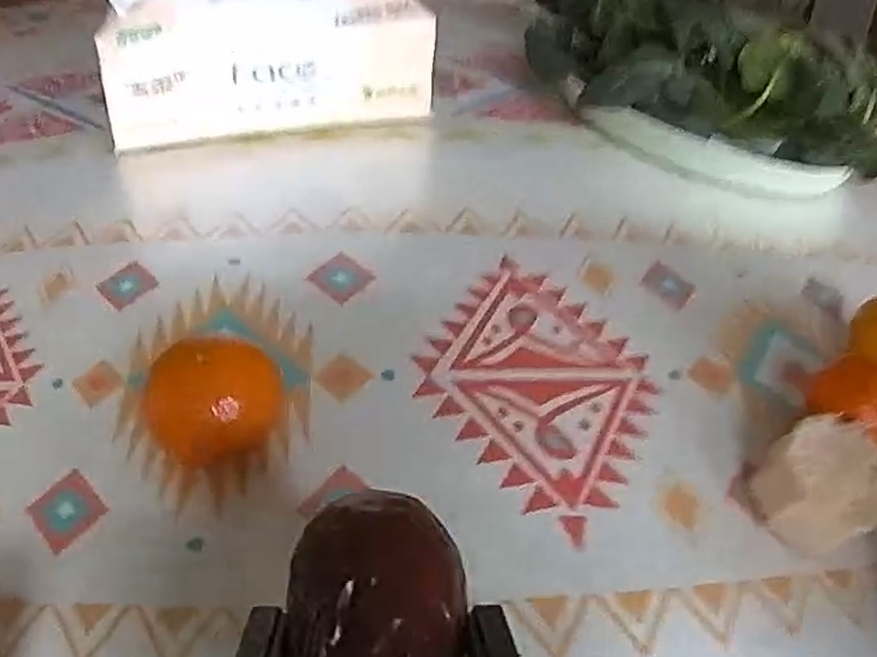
Input: Is a leftward move in the image the correct choice for getting from the orange seen at column 212, row 394 to the dark round fruit seen at column 378, row 583?
Output: no
Input: If a robot sorting these two by position mixed up its rule and ordered them left-to-right instead of right-to-left, which comes first, the orange seen at column 212, row 394 or the dark round fruit seen at column 378, row 583?
Output: the orange
